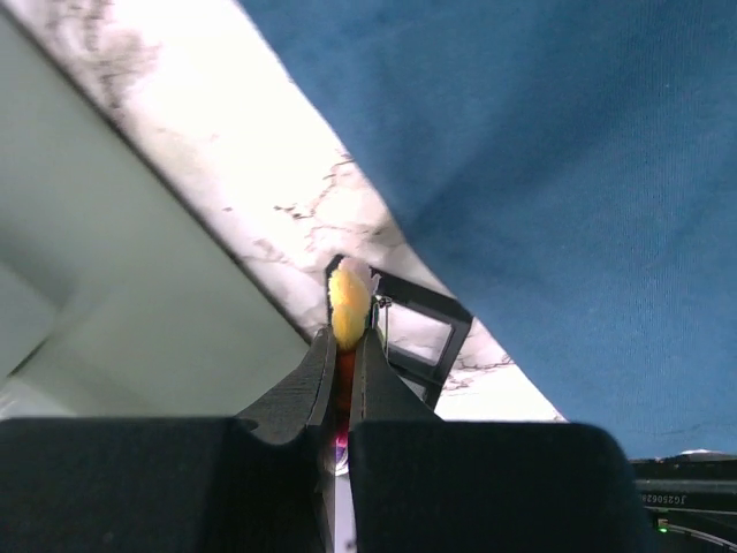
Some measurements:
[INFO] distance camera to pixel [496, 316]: 17.6 centimetres
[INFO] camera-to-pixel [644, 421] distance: 18.7 centimetres
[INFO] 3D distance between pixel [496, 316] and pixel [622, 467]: 14.8 centimetres
